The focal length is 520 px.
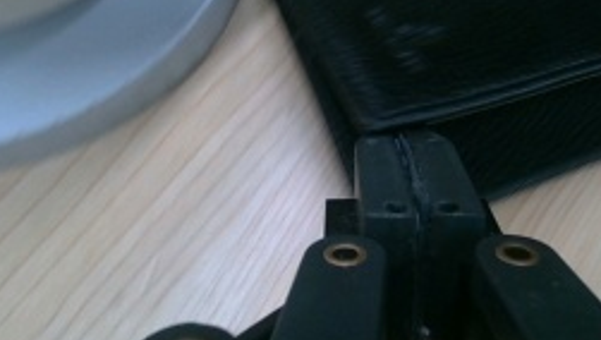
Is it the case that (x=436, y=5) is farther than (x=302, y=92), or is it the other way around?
(x=302, y=92)

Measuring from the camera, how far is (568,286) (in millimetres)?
64

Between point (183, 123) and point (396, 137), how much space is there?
0.07 metres

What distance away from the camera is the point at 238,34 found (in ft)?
0.54

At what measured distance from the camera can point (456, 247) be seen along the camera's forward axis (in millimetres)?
78

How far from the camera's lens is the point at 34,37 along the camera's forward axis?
154mm

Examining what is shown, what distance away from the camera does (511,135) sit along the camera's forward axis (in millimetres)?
124

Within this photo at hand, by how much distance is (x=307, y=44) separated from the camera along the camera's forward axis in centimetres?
13.6

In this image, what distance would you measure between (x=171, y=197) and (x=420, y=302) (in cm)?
8.8

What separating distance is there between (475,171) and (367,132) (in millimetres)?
34

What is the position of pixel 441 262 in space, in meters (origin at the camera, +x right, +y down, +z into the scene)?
(0.022, 0.014, 0.079)

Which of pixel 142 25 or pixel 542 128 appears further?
pixel 142 25

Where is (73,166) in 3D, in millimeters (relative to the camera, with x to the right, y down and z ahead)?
(-64, -1, 153)

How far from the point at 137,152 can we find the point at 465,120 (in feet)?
0.30

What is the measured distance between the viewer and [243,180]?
15.0cm

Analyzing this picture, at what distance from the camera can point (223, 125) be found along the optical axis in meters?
0.16

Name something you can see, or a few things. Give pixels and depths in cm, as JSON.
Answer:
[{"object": "case", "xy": [580, 8], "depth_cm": 13.0}]
